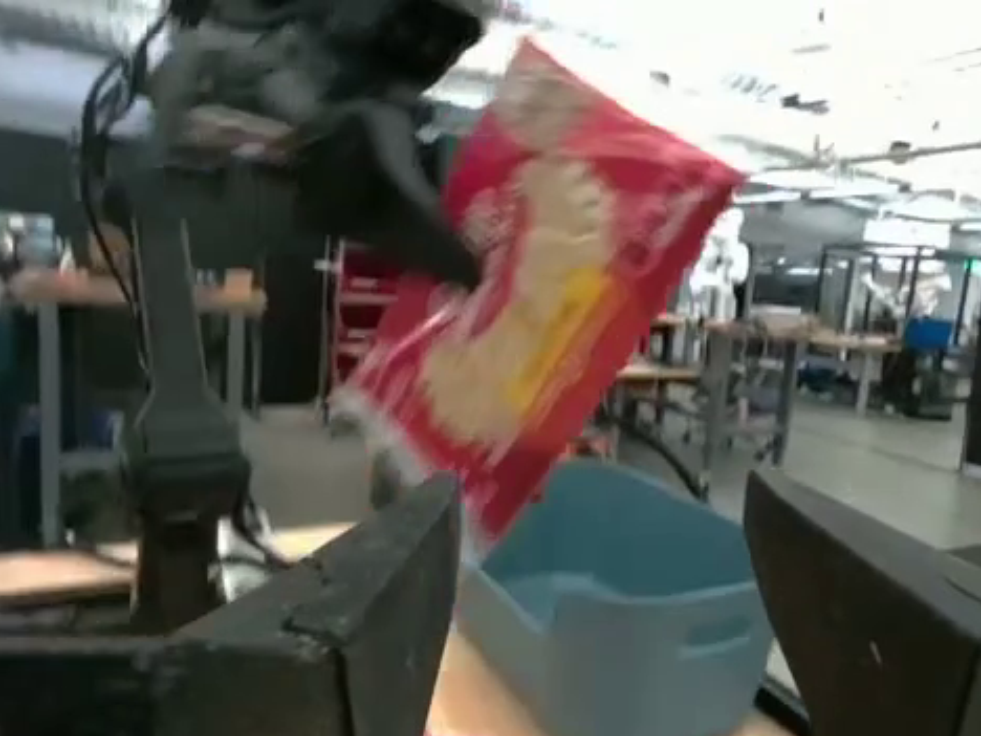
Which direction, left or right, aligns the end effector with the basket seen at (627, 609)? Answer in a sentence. To grasp the basket seen at (627, 609), the jaws have to slide right.
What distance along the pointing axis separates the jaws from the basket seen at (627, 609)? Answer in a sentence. In the gripper's forward direction, the gap from the tips to the basket seen at (627, 609) measures 20.7 centimetres.
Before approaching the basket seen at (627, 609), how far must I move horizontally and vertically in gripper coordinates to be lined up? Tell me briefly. Shift 4.0 centimetres right and 19.1 centimetres down.
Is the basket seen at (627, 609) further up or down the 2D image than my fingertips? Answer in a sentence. In the 2D image, the basket seen at (627, 609) appears further down.
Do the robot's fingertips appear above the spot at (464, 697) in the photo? Yes.
